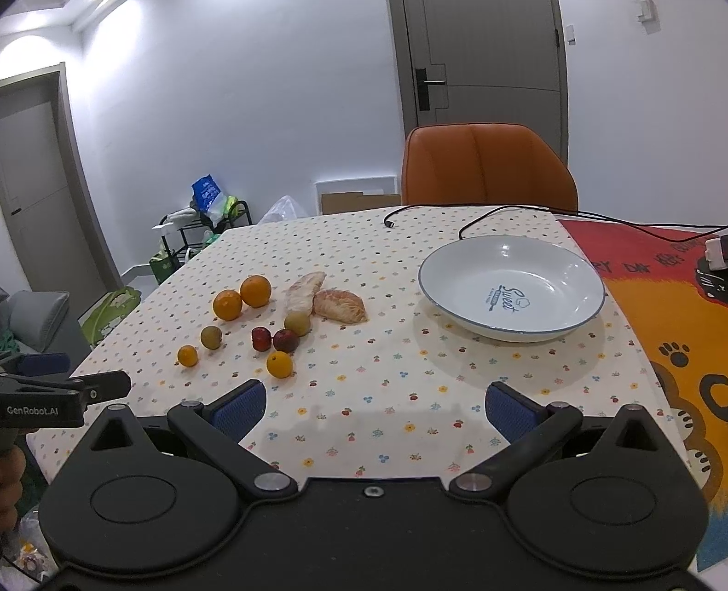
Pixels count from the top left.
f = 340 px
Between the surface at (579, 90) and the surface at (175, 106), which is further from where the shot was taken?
surface at (175, 106)
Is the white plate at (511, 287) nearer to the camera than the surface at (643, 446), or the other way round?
surface at (643, 446)
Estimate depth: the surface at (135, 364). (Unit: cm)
35.4
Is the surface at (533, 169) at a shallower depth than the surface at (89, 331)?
Yes
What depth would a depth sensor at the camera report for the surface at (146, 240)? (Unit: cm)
231.7
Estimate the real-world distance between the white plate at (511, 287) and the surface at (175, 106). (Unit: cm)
228.1
